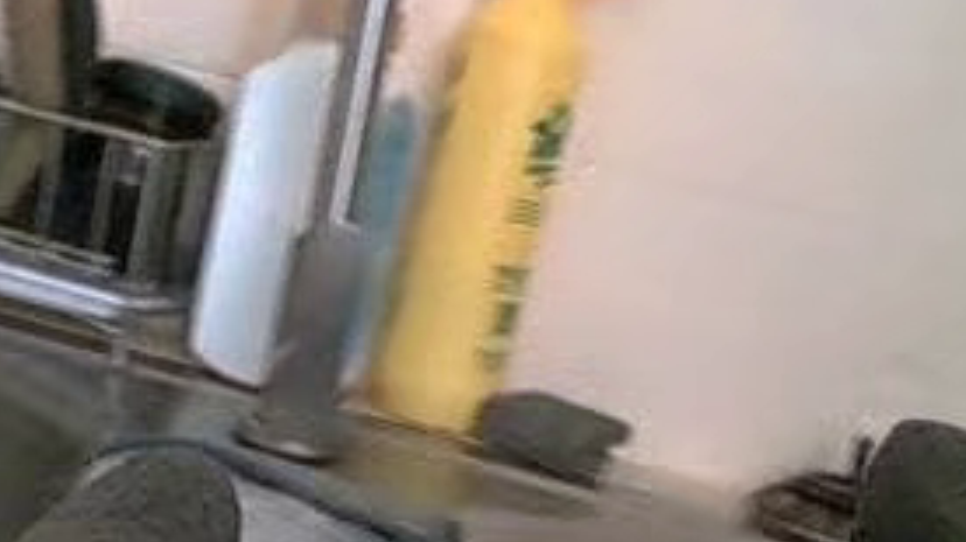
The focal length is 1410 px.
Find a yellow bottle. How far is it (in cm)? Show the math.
Pixel: (446, 347)
Edges: (434, 151), (549, 193)
Span in the image = sqrt((549 - 434)^2 + (193 - 151)^2) = 122 px
Physical span: about 4.9 cm
Depth = focal length * physical span / span in the image = 1410 * 4.9 / 122 = 56.6 cm
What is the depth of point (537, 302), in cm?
58.5
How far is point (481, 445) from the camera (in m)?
0.552
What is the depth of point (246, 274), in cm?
54.2
